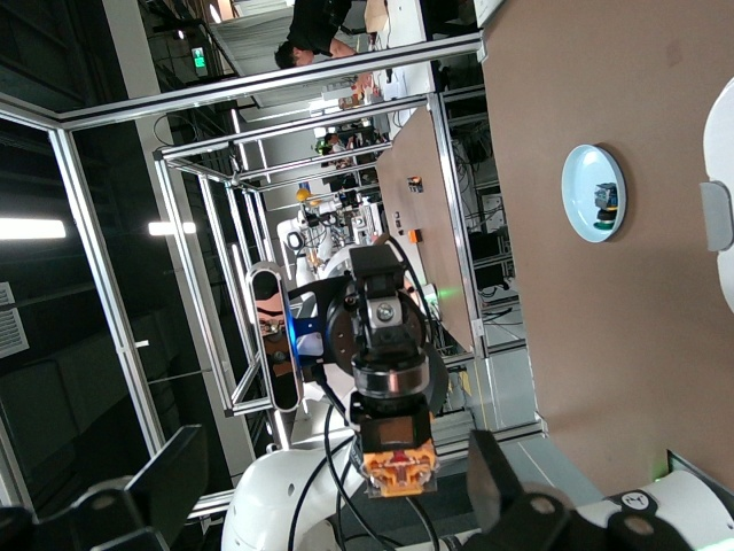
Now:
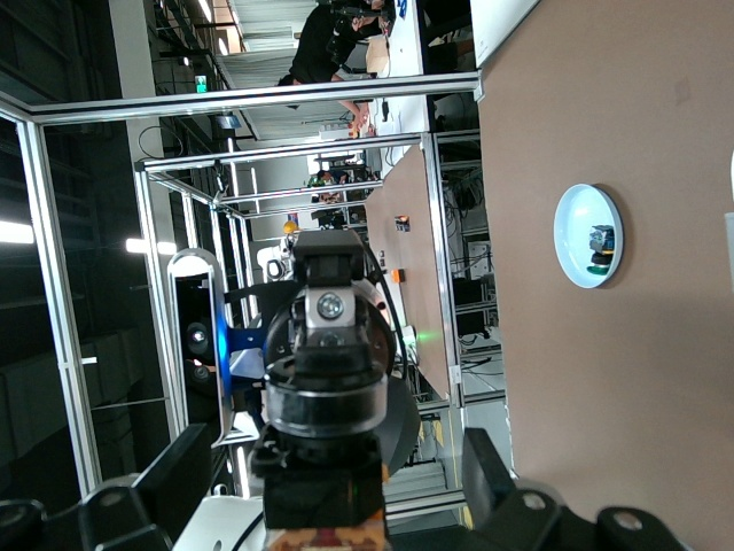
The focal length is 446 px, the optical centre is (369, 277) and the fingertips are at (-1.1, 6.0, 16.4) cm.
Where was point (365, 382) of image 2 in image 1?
[415, 363]
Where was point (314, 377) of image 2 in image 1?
[384, 363]
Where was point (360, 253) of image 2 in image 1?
[400, 270]
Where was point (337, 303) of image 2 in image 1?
[389, 310]
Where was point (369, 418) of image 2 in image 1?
[419, 385]
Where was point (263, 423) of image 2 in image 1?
[332, 389]
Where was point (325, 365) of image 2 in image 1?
[390, 355]
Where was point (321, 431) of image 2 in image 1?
[391, 394]
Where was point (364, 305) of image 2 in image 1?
[406, 307]
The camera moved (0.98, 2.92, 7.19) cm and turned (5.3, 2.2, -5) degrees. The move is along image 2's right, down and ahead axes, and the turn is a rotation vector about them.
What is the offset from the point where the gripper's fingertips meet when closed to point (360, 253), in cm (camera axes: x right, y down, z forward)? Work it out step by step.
In image 1: (400, 270)
Lens distortion: small
Corrected for the turn = (400, 270) rotated by (-5.3, -2.2, 5) degrees = (382, 313)
Parallax in y = 313 − 253 = 60 px
Pixels from centre = 313 − 277 = 36 px
Depth = (focal length × move down − pixels from centre × move ahead) / parallax = (446 × 2.92 − 36 × 7.19) / 60 = (1302.32 − 258.84) / 60 = 1043.48 / 60 = 17.4 cm
Right of the camera = (x − centre x) × depth / focal length = (360 − 369) × 17.4 / 446 = -0.4 cm
Down from the camera = (y − centre y) × depth / focal length = (253 − 277) × 17.4 / 446 = -0.9 cm
From the fingertips = (right, down, depth) − fingertips = (-0.4, -0.9, 17.4) − (-1.1, 6.0, 16.4) = (0.7, -6.9, 1.0) cm
Between the fingers? no
